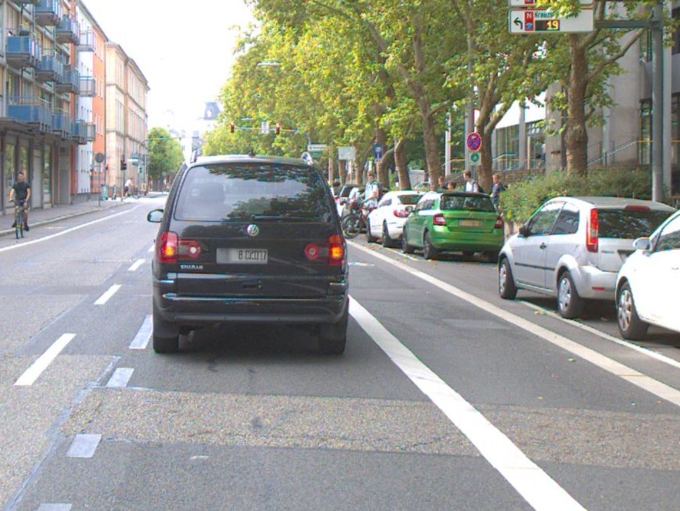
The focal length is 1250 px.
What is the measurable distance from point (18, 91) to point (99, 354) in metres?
47.5

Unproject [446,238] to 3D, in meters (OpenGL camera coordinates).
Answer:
(2.24, 0.35, -26.64)

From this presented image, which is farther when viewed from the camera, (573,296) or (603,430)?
(573,296)

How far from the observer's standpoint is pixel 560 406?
29.8ft

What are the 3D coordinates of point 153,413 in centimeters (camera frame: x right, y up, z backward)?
(-123, -99, -823)

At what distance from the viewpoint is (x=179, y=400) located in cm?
874

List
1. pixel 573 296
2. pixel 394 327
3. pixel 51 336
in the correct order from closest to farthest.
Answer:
pixel 51 336 → pixel 394 327 → pixel 573 296

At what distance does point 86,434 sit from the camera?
24.3 ft

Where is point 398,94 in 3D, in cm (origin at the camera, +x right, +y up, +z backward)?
(276, 723, -5875)

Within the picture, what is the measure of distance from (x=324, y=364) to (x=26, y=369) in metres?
2.48

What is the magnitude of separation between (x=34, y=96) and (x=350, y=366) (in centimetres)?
5242

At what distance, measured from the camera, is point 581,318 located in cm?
1542

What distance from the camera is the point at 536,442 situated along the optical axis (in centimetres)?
765

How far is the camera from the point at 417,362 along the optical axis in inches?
432

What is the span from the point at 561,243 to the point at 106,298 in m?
5.83

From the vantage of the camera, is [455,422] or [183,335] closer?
[455,422]

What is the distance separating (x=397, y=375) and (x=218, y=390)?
165 centimetres

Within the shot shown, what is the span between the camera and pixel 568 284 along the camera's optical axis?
1538cm

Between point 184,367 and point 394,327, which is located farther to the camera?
point 394,327

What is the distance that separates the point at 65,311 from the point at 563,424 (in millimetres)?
7784

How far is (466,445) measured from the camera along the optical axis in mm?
7475

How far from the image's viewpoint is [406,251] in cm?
2931

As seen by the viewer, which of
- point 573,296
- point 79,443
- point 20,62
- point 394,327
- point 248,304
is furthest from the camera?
point 20,62
